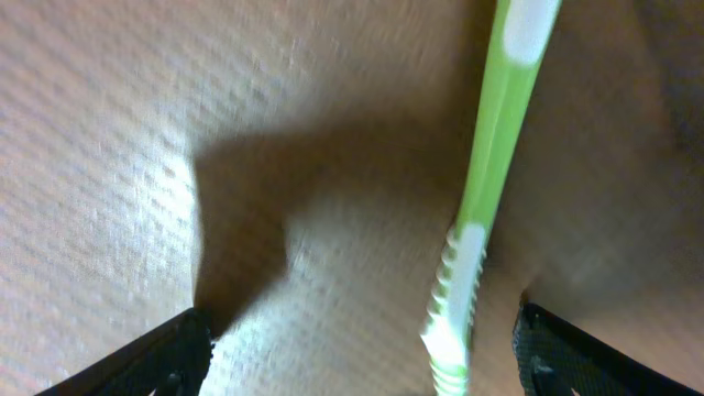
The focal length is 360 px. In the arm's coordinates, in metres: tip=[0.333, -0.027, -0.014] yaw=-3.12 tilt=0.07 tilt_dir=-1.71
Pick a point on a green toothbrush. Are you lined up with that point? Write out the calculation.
Green toothbrush: at (524, 20)
Where the gripper would land: (350, 323)
Error right in the picture ~ 0.031 m
Error up in the picture ~ 0.073 m
Picture right, in the arm's axes = (cos(yaw), sin(yaw)) = (cos(-3.12), sin(-3.12)) = (-1.000, -0.022)
Picture up, in the arm's axes = (-sin(yaw), cos(yaw)) = (0.022, -1.000)
Move = error right * picture right + error up * picture up = 0.031 * (-1.000, -0.022) + 0.073 * (0.022, -1.000) = (-0.029, -0.074) m
Target = tip + move = (0.333, -0.027) + (-0.029, -0.074) = (0.304, -0.101) m
Distance to move = sqrt((-0.029)**2 + (-0.074)**2) = 0.079 m
Lined up (within 0.02 m)? 0.079 >= 0.02, so no
